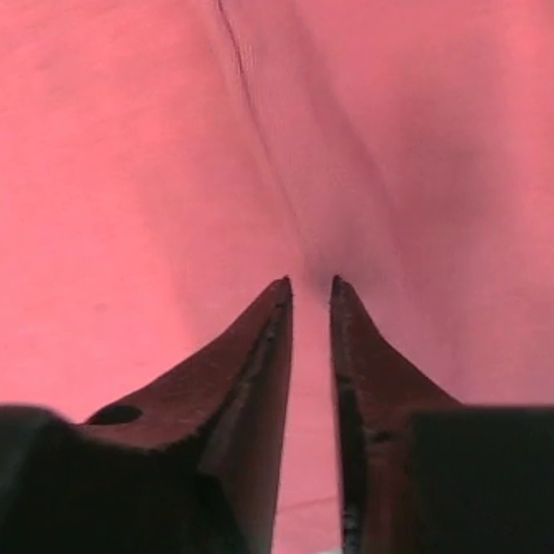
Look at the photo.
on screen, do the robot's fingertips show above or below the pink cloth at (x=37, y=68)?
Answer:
below
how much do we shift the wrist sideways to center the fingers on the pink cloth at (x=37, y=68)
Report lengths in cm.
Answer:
6.0 left
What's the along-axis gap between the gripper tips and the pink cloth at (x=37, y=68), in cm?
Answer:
3.5
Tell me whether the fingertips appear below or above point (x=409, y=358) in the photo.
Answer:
above
